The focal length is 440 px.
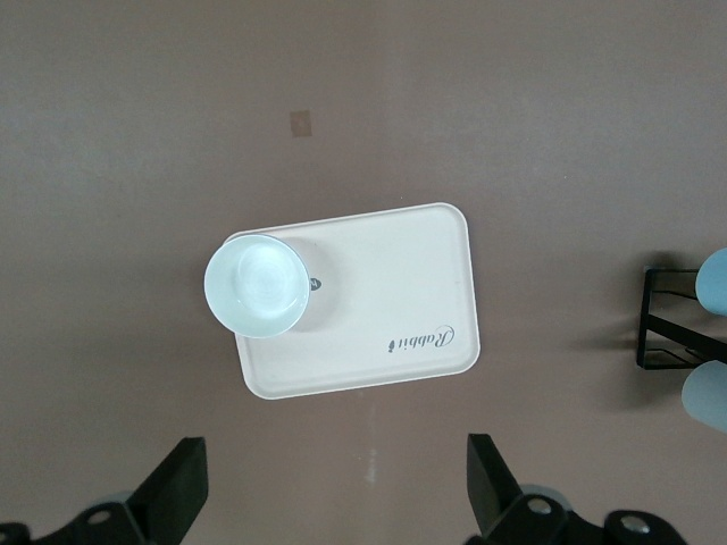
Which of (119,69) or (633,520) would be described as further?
(119,69)

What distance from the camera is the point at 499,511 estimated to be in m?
0.11

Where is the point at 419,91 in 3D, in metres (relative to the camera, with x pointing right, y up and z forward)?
(0.062, 0.220, 0.518)

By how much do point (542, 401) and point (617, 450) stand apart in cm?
13.1

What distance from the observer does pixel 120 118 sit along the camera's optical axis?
52.2cm

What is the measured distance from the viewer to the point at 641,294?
56.2 cm

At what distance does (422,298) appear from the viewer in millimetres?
559

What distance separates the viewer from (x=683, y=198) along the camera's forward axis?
541 mm

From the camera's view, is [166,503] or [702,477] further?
[702,477]

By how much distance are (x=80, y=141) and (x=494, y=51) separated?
0.51 meters

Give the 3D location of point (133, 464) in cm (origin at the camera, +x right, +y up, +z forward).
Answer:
(-32.1, -25.7, 59.9)

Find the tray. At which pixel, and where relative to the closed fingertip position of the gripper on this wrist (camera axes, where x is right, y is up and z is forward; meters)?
(376, 342), offset (0.023, -0.021, 0.404)

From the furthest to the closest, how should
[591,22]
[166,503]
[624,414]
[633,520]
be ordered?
[624,414] → [591,22] → [166,503] → [633,520]

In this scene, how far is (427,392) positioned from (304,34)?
0.47m

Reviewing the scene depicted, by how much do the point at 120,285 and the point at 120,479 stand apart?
27.4 centimetres

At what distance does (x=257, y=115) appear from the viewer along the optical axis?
52.2cm

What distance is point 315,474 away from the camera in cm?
60.2

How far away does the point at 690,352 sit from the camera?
568mm
